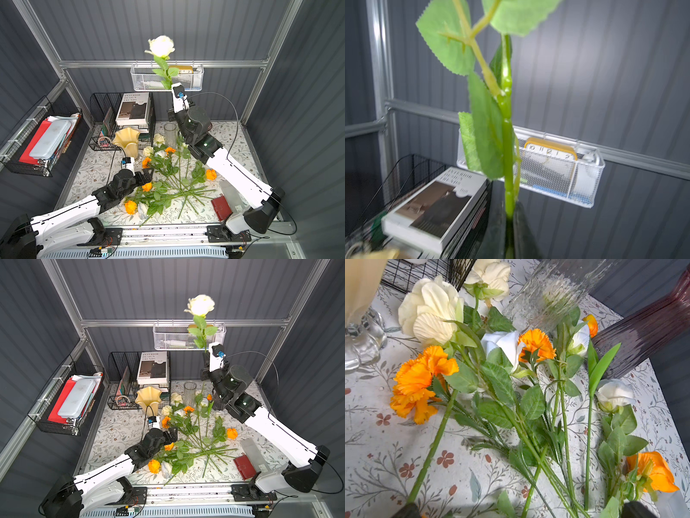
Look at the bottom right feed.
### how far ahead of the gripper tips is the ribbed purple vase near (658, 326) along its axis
Roughly 298 millimetres

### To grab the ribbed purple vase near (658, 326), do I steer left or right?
Right

